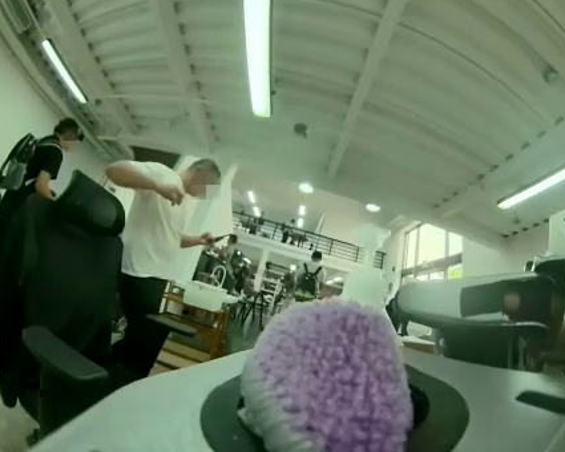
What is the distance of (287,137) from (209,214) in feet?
4.93

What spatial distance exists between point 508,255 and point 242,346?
200.97 inches

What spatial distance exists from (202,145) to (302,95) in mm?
1872

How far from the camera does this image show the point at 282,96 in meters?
2.11

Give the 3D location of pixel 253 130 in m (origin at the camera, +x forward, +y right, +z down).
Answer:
(2.801, -0.445, -1.354)

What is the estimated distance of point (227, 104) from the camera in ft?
8.04

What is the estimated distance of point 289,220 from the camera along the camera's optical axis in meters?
5.69

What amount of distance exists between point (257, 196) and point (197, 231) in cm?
314.6

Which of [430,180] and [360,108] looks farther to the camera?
[430,180]

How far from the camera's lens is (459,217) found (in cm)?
280.8

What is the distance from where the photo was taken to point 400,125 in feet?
6.08

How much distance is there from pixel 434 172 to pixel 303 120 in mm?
1864

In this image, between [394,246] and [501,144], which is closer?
[501,144]

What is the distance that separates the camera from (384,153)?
2309mm

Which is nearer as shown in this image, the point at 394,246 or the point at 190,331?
the point at 190,331

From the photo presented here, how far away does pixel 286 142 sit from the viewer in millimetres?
2816

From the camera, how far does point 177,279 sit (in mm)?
2399

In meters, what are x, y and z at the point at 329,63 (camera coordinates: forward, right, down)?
(1.565, 0.361, -1.517)

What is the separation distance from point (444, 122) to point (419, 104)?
1.181 ft

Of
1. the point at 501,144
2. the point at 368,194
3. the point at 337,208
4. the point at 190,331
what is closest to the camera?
the point at 190,331

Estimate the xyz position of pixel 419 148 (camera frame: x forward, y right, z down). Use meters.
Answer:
(2.000, 1.598, -0.978)

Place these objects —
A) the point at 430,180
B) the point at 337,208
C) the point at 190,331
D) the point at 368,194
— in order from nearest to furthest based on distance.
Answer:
the point at 190,331 → the point at 430,180 → the point at 368,194 → the point at 337,208

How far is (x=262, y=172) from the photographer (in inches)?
122.44
